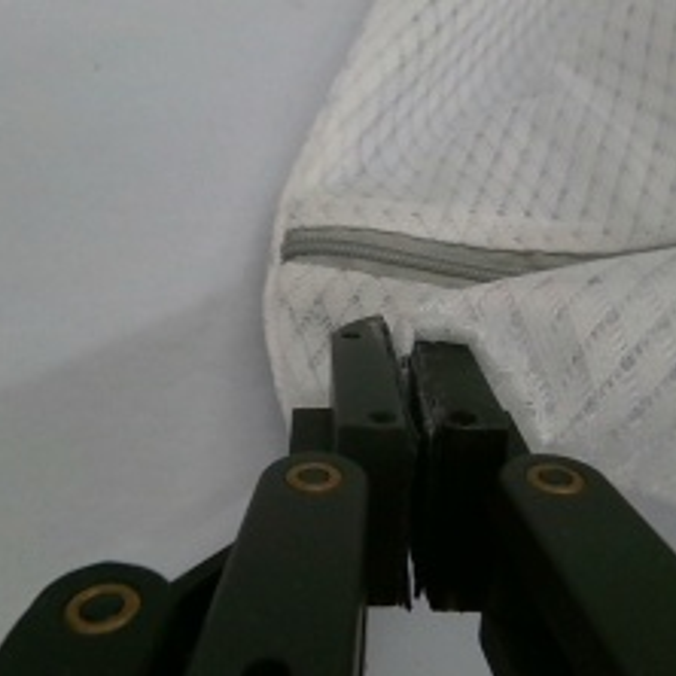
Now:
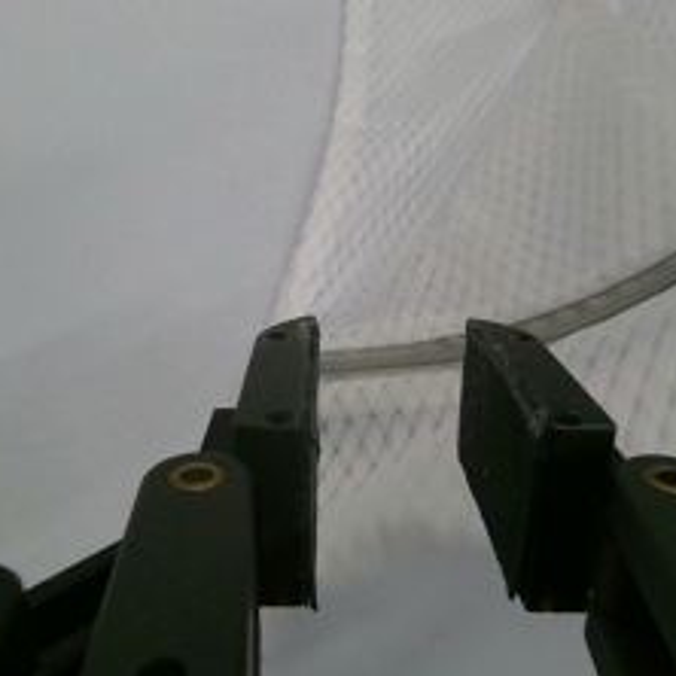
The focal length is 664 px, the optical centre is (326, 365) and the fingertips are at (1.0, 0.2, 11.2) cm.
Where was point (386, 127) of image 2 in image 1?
out of view
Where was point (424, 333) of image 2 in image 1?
[508, 238]
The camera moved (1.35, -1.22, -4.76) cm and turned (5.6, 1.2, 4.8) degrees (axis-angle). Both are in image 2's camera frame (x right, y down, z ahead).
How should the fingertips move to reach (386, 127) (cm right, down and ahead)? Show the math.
In image 1: out of view, so can't triangulate
Depth ≈ 25.8 cm
Right of the camera = (x − centre x) × depth / focal length = (386 − 326) × 25.8 / 664 = 2.3 cm
Down from the camera = (y − centre y) × depth / focal length = (127 − 365) × 25.8 / 664 = -9.2 cm
Offset = (right, down, depth) − fingertips = (2.3, -9.2, 25.8) − (1.0, 0.2, 11.2) = (1.3, -9.4, 14.6) cm
Between the fingers? no
